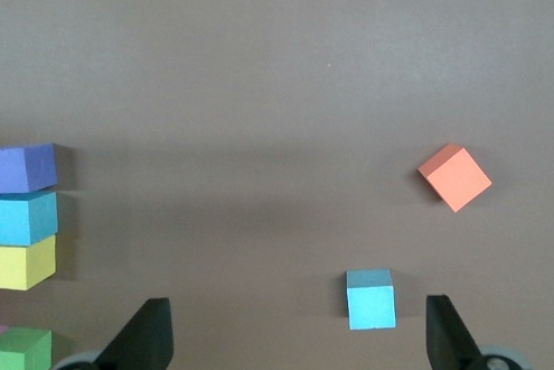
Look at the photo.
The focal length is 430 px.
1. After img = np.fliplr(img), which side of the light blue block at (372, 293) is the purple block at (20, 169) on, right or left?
right
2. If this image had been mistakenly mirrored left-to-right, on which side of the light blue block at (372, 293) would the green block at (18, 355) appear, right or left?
right
